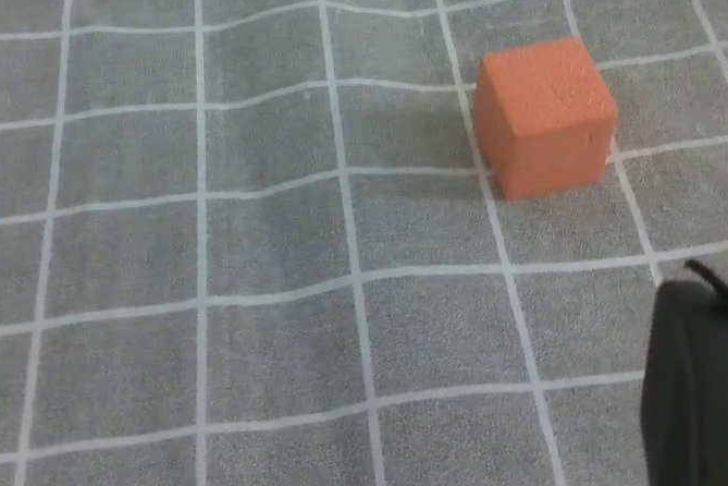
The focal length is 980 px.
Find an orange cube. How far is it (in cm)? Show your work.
Position in the image: (545, 106)
Edges: (531, 45), (560, 191)
Apparent span = sqrt((560 - 531)**2 + (191 - 45)**2) = 149 px
Physical span ~ 4.9 cm
Distance = focal length * physical span / apparent span = 980 * 4.9 / 149 = 32.2 cm
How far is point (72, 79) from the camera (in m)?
0.355
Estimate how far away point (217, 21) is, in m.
0.378
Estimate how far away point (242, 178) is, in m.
0.332
